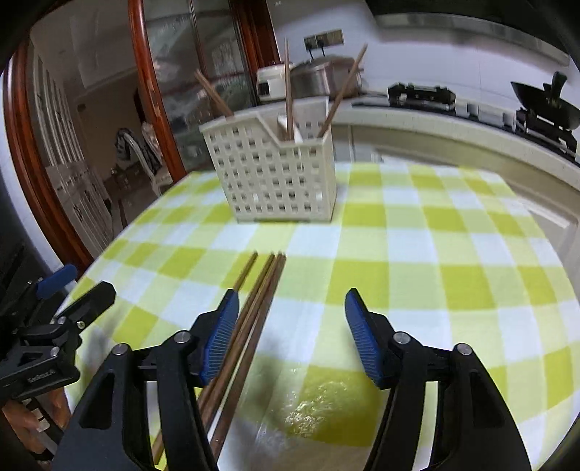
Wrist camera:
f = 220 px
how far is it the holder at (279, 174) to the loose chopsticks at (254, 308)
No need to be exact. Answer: 6 inches.
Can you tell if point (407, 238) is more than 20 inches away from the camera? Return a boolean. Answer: False
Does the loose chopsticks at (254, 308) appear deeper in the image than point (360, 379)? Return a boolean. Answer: True
